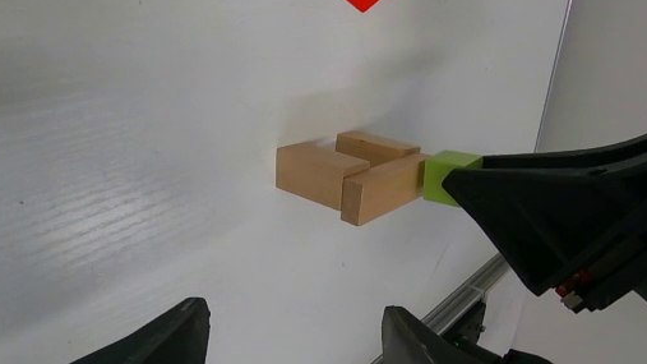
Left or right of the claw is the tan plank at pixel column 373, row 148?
Looks like right.

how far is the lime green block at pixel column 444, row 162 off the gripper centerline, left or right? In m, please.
0.079 metres right.

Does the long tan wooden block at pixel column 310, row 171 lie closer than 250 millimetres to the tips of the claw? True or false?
True

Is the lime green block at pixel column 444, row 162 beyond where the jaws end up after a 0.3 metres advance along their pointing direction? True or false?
False

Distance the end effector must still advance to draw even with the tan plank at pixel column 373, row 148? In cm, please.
17.0 centimetres or so.

